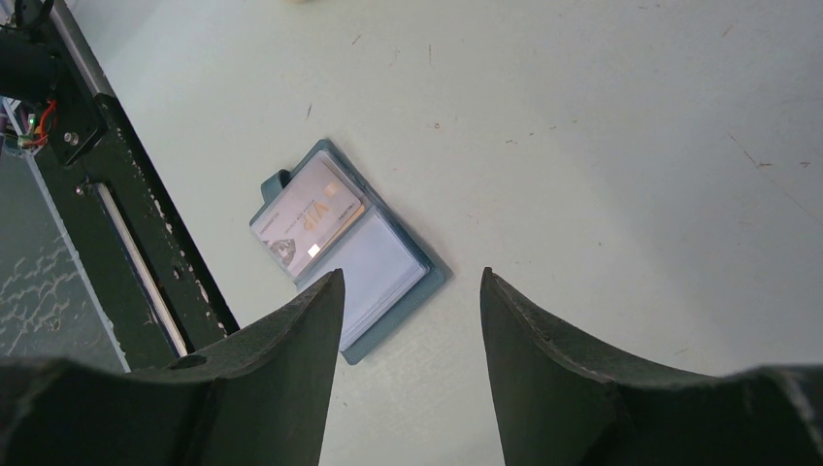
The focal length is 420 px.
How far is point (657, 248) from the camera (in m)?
0.274
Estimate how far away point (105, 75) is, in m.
0.443
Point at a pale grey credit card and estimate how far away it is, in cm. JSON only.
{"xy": [315, 208], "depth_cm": 33.9}
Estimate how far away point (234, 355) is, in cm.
7.6
